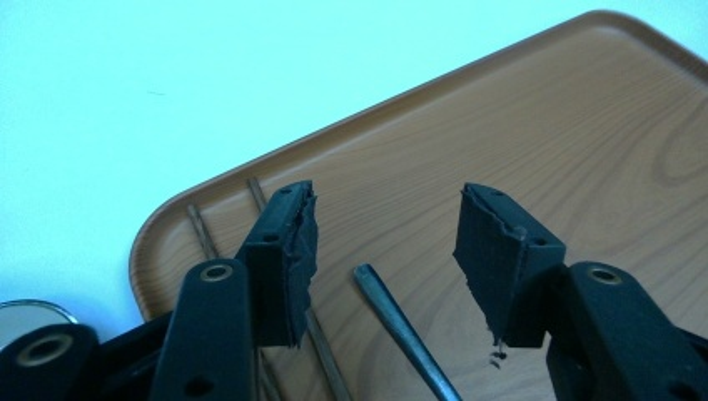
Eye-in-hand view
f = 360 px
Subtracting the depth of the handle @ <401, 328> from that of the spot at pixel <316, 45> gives 0.09 m.
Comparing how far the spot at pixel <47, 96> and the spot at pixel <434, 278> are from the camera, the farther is the spot at pixel <47, 96>.
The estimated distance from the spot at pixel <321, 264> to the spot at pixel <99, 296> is 0.10 m.
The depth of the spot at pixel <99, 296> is 0.15 m.
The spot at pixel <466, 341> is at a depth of 0.15 m.
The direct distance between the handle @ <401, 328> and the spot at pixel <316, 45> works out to 0.19 m.
